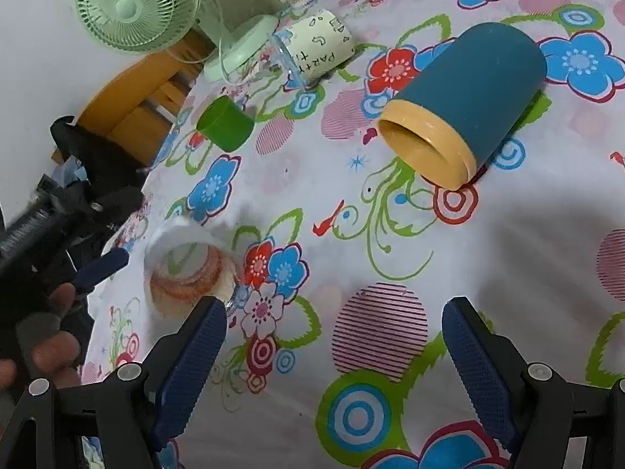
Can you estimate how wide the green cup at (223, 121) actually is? 1.9 inches
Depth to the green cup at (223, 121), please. 13.7 inches
